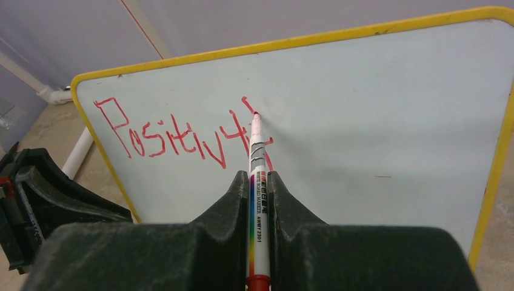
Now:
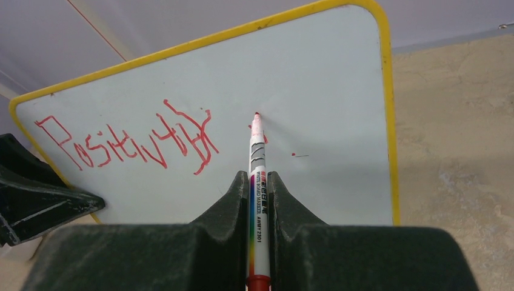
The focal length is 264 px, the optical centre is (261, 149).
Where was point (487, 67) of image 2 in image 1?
out of view
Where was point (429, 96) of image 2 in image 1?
hidden
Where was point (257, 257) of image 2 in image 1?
moved
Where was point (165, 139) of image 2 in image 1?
moved
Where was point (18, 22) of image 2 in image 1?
out of view
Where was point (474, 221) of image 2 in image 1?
out of view
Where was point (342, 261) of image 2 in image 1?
on the gripper
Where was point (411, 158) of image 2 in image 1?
hidden
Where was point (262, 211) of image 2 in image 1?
on the gripper
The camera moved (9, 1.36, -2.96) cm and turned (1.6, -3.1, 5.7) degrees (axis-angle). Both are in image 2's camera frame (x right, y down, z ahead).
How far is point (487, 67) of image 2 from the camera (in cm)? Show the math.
In image 1: out of view, so can't triangulate
Depth by eye ≈ 40.5 cm
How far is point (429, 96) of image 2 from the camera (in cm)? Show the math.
In image 1: hidden, so can't triangulate
Depth by eye ≈ 41.1 cm
